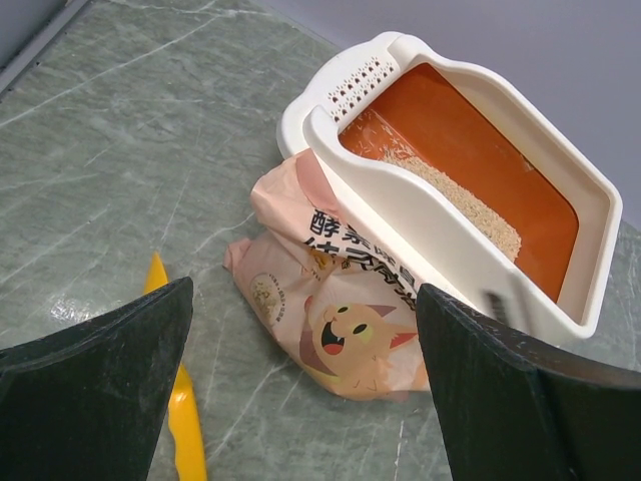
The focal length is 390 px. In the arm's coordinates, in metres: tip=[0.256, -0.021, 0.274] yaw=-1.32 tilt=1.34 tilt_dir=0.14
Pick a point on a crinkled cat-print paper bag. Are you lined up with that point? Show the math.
Crinkled cat-print paper bag: at (335, 298)
Spot straight below the gripper: (193, 368)
Gap right in the image ≈ 0.089 m
Gap up in the image ≈ 0.048 m
Image right, in the arm's axes = (cos(yaw), sin(yaw)) = (cos(-1.32), sin(-1.32)) = (0.248, -0.969)
Image up, in the arm's axes = (-sin(yaw), cos(yaw)) = (0.969, 0.248)
Move = gap right * image right + gap up * image up = 0.089 * (0.248, -0.969) + 0.048 * (0.969, 0.248) = (0.069, -0.074) m
New position = tip + move = (0.256, -0.021) + (0.069, -0.074) = (0.325, -0.095) m
Length of the move = sqrt(0.069^2 + (-0.074)^2) = 0.101 m
Lined up (within 0.02 m)? 0.101 >= 0.02, so no
